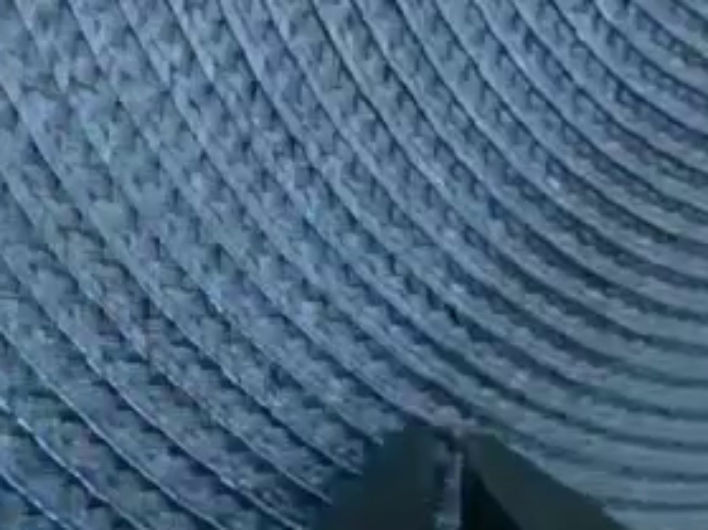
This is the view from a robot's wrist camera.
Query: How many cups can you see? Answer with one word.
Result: Zero
Query: What's the camera's distance to the surface at (x=328, y=318)? Use millimetres.
Result: 107 millimeters
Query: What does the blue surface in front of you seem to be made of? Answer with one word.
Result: Fabric
Query: distance camera the woven mat seen at (x=186, y=188)
Use millimetres.
Result: 99 millimeters
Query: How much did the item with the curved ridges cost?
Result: I can't tell its price from the photo.
